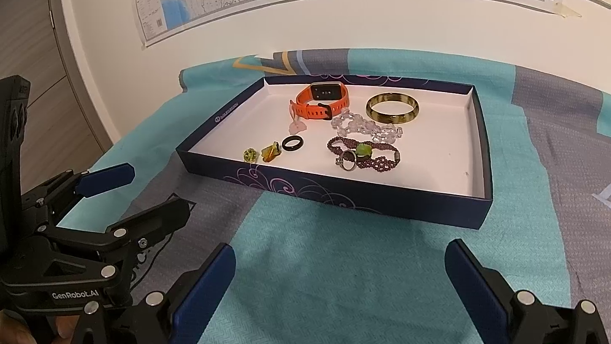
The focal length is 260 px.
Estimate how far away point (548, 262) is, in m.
0.128
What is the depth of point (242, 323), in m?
0.134
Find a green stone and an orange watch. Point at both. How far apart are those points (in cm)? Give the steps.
Green stone: pixel (364, 150), depth ≈ 23.0 cm
Orange watch: pixel (333, 93), depth ≈ 32.2 cm
Offset across the image ≈ 8.7 cm
Depth offset = 32.2 - 23.0 = 9.2 cm
Total distance = sqrt(offset across the image^2 + depth offset^2) = sqrt(8.7^2 + 9.2^2) = 12.7 cm
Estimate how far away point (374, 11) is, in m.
0.326
